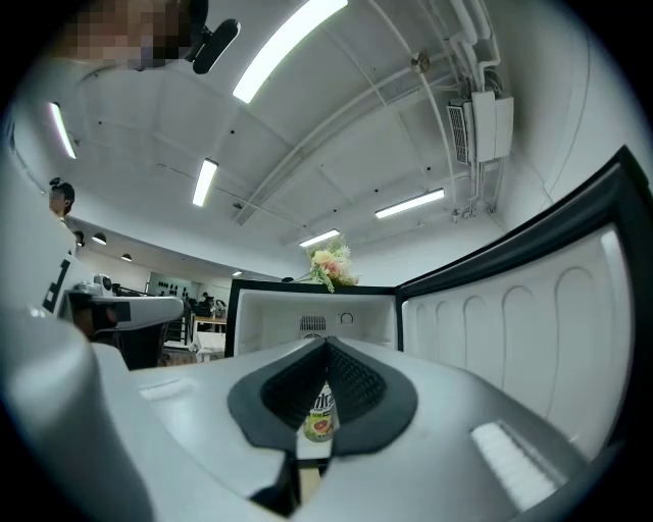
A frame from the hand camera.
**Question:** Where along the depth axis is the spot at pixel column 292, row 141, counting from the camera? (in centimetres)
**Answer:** approximately 204.3 centimetres

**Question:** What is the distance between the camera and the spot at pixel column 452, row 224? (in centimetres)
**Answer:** approximately 297.7 centimetres

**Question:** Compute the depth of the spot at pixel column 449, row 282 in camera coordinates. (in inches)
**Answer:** approximately 7.1 inches

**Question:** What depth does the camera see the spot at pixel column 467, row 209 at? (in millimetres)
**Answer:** approximately 2632 millimetres

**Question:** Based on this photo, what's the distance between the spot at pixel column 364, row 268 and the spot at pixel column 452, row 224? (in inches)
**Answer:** approximately 98.6 inches

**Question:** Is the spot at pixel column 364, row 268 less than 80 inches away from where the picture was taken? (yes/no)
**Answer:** no

